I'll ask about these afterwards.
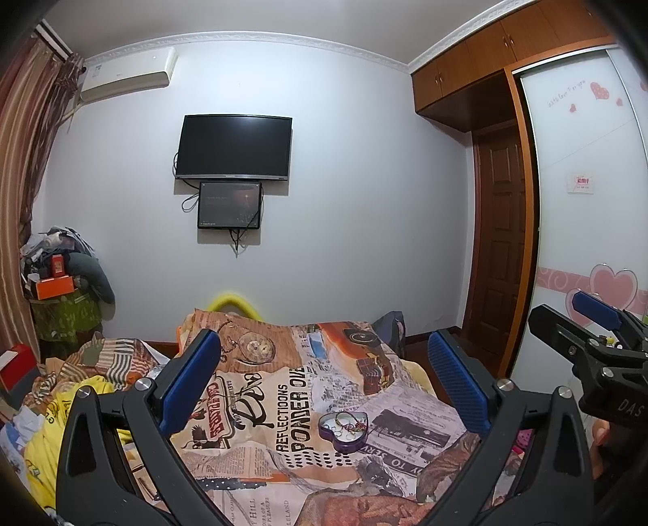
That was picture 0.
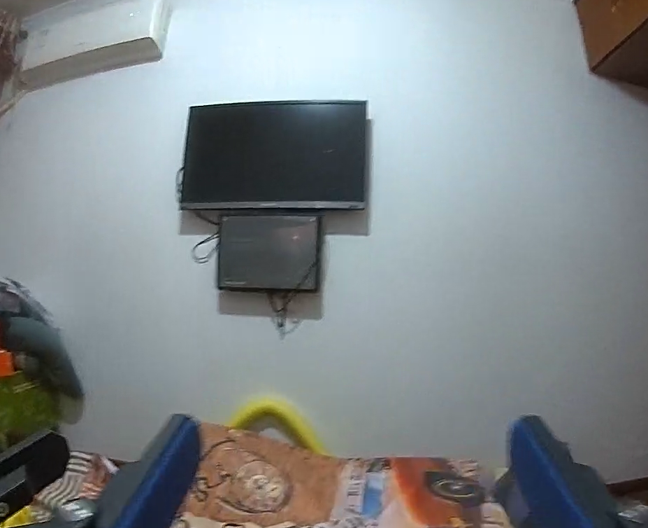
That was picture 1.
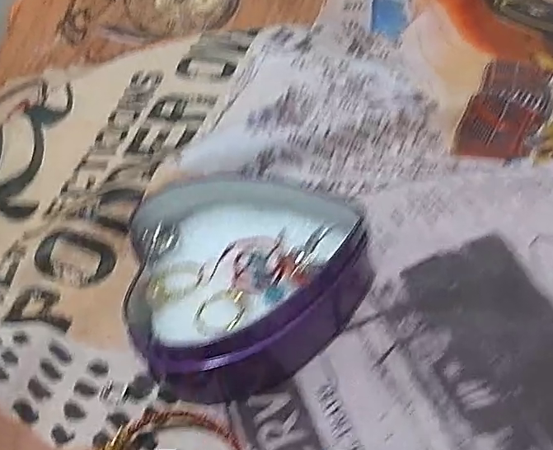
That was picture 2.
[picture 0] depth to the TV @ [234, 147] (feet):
4.4
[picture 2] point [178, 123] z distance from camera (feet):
1.0
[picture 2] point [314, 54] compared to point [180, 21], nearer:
point [314, 54]
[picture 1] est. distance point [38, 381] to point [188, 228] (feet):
3.1
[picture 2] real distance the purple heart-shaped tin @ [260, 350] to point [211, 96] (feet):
0.7
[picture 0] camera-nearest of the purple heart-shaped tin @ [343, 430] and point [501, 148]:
purple heart-shaped tin @ [343, 430]
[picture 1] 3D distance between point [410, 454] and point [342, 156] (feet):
3.9
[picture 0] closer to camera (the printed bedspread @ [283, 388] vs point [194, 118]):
printed bedspread @ [283, 388]
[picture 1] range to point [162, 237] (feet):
5.6
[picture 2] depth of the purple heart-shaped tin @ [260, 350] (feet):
0.5
